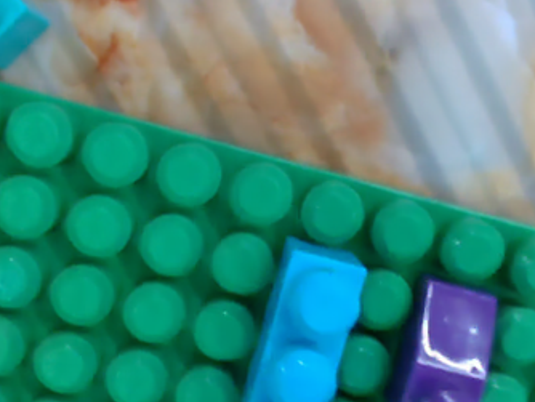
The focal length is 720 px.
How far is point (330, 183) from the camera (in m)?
0.310
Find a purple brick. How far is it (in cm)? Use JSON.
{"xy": [439, 375], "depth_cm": 30.1}
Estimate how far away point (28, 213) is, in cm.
30.4
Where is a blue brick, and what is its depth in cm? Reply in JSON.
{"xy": [311, 314], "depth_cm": 27.6}
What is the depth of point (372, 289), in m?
0.318
